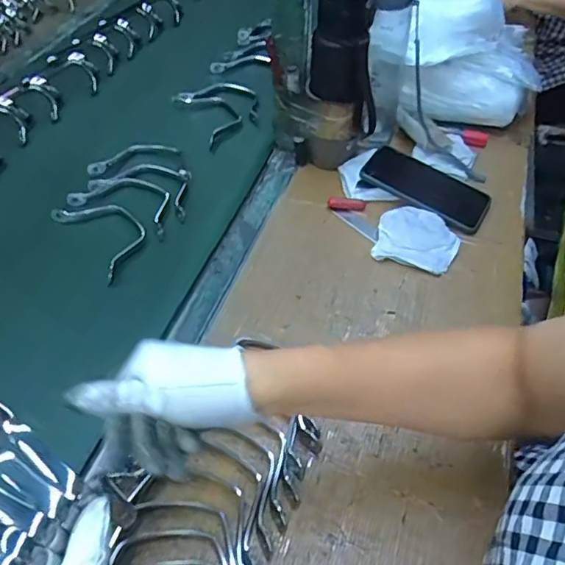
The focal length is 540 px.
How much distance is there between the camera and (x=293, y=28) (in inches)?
25.36

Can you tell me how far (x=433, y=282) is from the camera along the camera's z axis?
24.36 inches

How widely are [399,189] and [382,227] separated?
6.7cm

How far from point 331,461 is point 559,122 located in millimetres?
1128

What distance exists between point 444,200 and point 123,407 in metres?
0.491

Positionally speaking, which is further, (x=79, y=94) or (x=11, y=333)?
(x=79, y=94)

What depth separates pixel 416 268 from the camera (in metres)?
0.628

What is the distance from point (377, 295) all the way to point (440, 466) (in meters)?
0.198

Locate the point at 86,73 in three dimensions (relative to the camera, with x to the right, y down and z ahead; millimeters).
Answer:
(-324, -346, 887)

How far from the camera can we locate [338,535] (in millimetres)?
435

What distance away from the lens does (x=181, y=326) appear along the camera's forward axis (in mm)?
576

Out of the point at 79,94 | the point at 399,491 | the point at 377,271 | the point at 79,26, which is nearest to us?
the point at 399,491

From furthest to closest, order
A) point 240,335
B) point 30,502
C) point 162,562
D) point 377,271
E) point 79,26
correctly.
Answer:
point 79,26, point 377,271, point 240,335, point 162,562, point 30,502

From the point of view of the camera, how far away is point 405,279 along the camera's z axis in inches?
24.41

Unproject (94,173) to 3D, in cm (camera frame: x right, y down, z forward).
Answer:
(-25.8, -14.9, 73.6)

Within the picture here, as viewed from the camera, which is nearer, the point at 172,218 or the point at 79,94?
the point at 172,218

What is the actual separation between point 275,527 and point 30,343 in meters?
0.352

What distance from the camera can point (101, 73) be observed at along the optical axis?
91.3 cm

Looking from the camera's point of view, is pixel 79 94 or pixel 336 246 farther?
pixel 79 94

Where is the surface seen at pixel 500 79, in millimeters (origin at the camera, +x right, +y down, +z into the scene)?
(311, -290, 766)

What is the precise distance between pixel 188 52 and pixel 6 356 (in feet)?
2.251

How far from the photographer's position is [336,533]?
43.6cm

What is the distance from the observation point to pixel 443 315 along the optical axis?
59.1 cm
